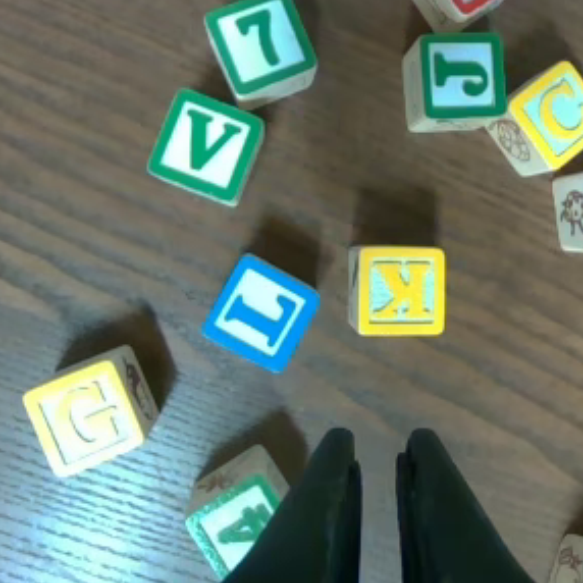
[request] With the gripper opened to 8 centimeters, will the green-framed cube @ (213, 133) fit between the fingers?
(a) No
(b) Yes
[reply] b
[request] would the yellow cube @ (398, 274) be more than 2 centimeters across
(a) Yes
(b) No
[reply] a
